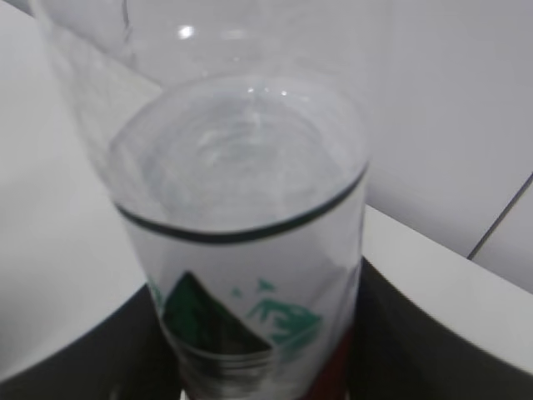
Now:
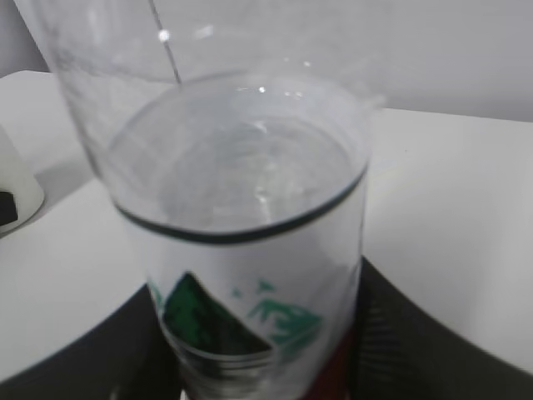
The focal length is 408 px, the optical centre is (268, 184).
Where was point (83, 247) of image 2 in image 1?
[8, 258]
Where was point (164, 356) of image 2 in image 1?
on the gripper
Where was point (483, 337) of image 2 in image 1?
out of view
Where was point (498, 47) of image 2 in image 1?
[405, 168]
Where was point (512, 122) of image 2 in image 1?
[397, 228]
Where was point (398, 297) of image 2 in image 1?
on the gripper
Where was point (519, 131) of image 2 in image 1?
[399, 238]
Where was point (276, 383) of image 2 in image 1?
moved
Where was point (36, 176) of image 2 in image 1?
out of view
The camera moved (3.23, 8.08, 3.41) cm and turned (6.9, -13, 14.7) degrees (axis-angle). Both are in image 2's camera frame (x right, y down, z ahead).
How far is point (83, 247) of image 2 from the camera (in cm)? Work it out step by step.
Match in image 1: (8, 258)
Lens distortion: small
Without the rotation = (8, 258) rotated by (-6.9, 13, -14.7) degrees = (146, 348)
Disparity in y = 348 − 247 = 101 px
Pixels from centre = 348 − 184 = 164 px
Depth = (focal length × move down − pixels from centre × move ahead) / disparity = (408 × 8.08 − 164 × 3.41) / 101 = (3296.64 − 559.24) / 101 = 2737.4 / 101 = 27.1 cm
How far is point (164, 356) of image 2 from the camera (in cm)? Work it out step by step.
Match in image 1: it moves with the camera, so can't triangulate
Estimated depth ≈ 8.4 cm
